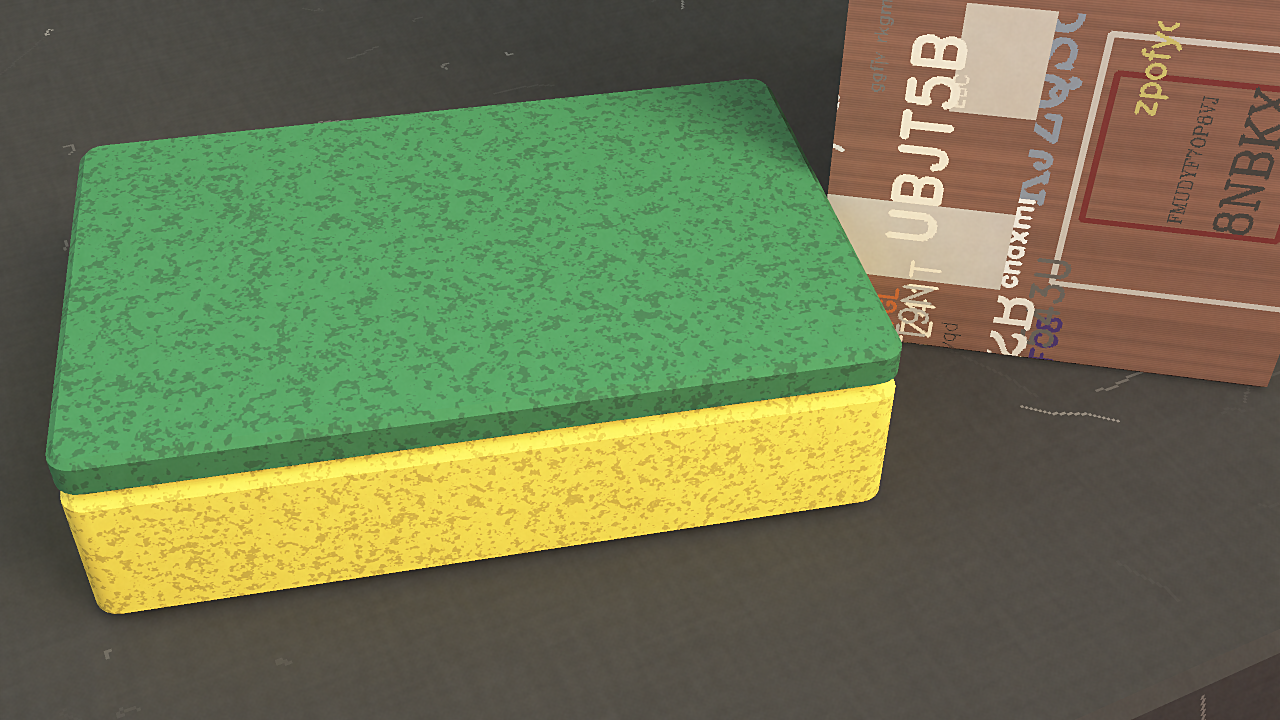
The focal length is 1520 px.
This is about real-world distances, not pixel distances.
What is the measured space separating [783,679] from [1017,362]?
72 millimetres

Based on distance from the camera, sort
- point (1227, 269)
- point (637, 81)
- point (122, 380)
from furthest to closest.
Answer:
point (637, 81) > point (1227, 269) > point (122, 380)

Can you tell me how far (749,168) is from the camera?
220mm

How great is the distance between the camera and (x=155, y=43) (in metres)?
0.302

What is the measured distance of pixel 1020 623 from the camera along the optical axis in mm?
195

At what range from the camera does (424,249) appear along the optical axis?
0.674 feet

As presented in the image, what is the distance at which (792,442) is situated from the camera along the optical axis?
0.646 feet

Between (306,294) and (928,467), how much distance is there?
9.0cm

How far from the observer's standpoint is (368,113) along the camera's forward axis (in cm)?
28.4

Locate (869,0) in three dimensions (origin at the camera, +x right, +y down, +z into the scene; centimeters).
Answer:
(3.0, -4.7, 19.9)

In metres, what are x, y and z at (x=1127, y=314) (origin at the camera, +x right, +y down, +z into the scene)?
(0.072, -0.007, 0.224)

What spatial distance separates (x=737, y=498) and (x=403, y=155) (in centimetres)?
7.1

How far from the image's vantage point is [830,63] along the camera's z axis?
0.299m

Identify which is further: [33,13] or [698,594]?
[33,13]

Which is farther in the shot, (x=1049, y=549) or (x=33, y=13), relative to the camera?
(x=33, y=13)

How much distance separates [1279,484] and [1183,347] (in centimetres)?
2.5

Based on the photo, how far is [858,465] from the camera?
0.203 meters
